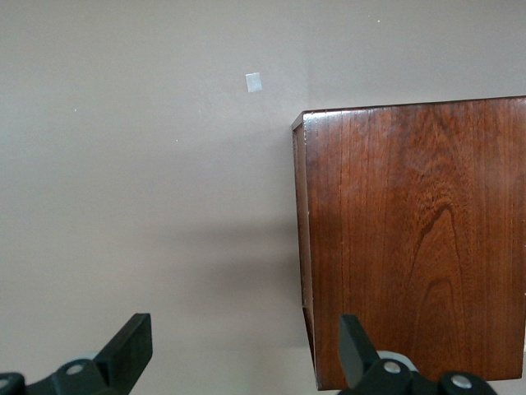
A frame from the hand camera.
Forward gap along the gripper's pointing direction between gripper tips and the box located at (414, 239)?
20.3 cm
